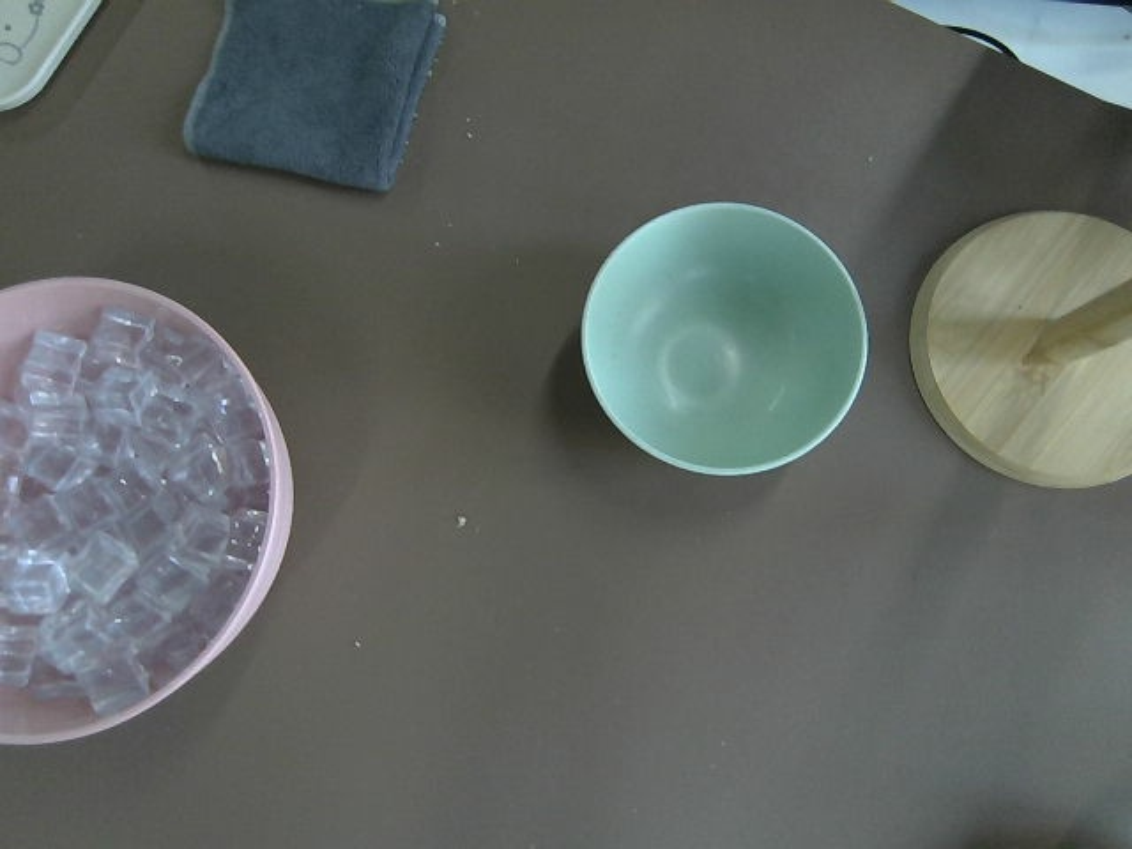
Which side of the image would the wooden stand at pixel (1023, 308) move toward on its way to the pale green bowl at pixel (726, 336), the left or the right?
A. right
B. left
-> B
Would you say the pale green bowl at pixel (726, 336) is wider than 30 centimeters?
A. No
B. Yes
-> A
